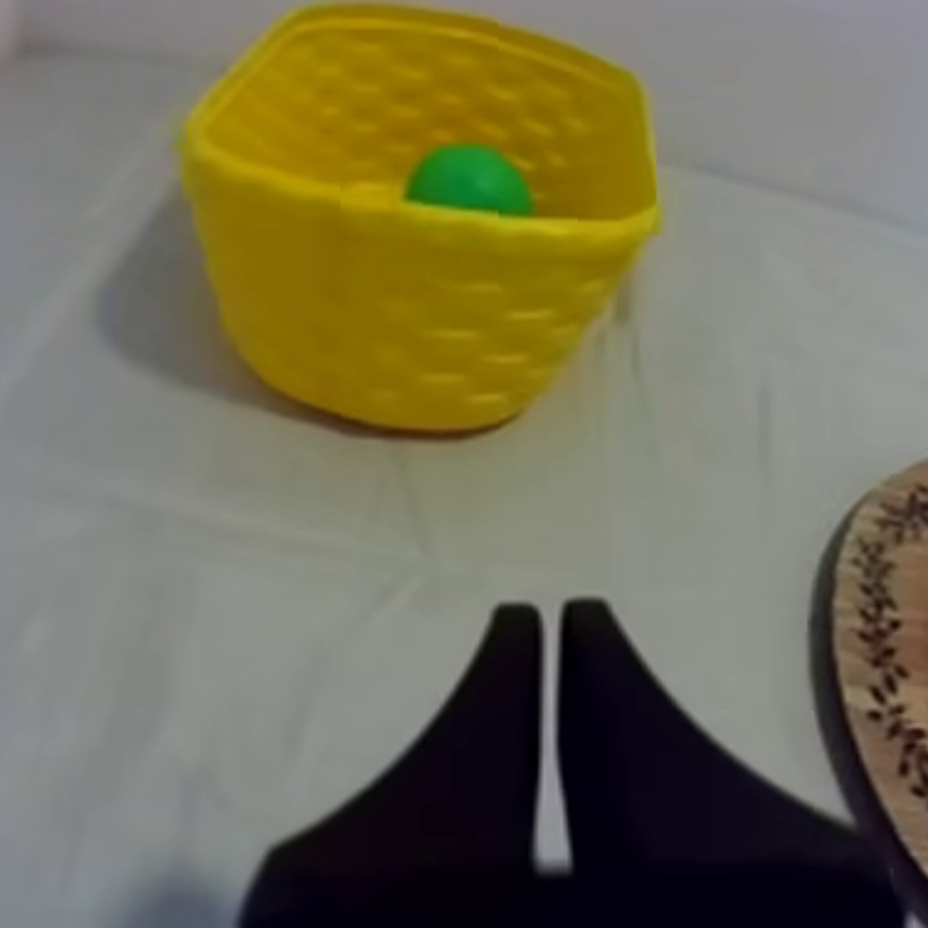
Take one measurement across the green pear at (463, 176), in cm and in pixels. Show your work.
Real span ≈ 5.7 cm
Edge pixels: (415, 170), (527, 186)
Span in pixels = √((527 - 415)² + (186 - 170)²) = 113 px
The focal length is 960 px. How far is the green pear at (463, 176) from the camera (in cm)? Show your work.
Depth = focal length · real span / span in pixels = 960 · 5.7 / 113 = 48.4 cm
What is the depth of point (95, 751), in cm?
27.9
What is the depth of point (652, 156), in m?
0.405
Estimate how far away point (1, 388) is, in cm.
37.9
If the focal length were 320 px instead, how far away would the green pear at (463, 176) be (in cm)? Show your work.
Depth = focal length · real span / span in pixels = 320 · 5.7 / 113 = 16.1 cm
